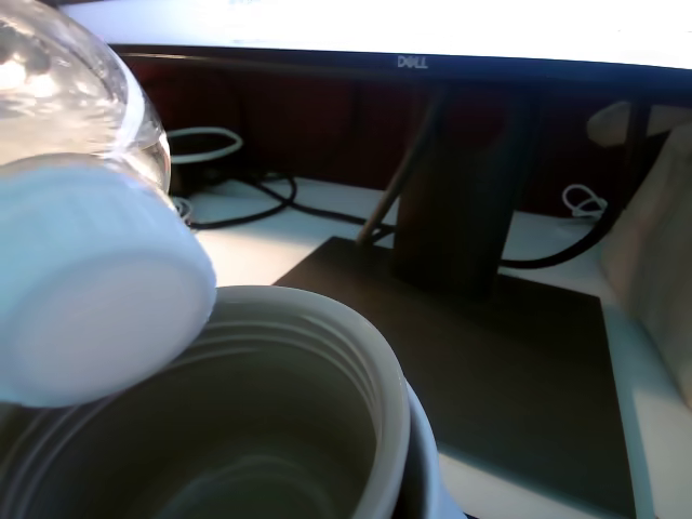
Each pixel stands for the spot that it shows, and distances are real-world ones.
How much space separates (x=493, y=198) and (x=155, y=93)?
0.55 m

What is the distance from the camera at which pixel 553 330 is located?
231 mm

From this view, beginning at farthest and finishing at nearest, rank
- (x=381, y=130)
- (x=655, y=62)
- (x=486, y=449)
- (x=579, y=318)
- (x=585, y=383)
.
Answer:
(x=381, y=130) → (x=579, y=318) → (x=585, y=383) → (x=486, y=449) → (x=655, y=62)

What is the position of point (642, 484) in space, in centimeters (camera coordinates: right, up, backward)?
(12.7, -9.1, -15.2)

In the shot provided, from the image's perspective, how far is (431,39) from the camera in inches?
5.44

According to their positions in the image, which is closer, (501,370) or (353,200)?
(501,370)

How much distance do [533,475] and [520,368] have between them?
6.3 cm

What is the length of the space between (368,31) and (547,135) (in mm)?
304

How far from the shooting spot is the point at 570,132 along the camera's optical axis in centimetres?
36.7

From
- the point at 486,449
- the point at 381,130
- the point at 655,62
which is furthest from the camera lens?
the point at 381,130

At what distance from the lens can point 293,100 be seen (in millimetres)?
464

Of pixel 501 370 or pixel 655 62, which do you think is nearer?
pixel 655 62

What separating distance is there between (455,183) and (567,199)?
0.24 metres

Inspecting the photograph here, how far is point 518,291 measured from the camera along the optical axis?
267 millimetres

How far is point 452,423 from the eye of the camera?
0.17 m

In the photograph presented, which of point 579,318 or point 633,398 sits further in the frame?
point 579,318

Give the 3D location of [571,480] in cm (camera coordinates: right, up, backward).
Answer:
(9.4, -8.8, -15.0)

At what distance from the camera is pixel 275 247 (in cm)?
33.3

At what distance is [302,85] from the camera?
1.480ft

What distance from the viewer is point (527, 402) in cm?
18.4

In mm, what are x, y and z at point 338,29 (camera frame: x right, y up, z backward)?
(-4, 105, -156)

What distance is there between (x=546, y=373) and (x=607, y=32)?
16.1cm

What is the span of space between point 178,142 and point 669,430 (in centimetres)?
55.2
